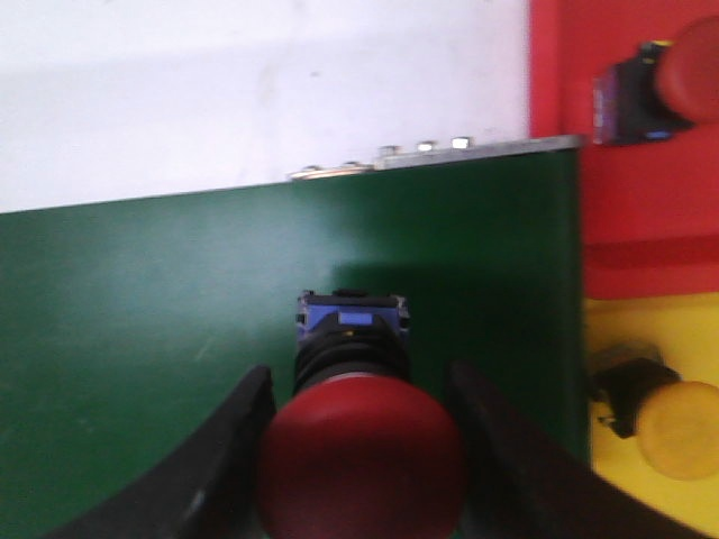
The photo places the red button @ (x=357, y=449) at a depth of 8.5cm.
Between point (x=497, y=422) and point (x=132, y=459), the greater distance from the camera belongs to point (x=132, y=459).
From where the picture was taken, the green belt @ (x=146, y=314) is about 21.5cm away.
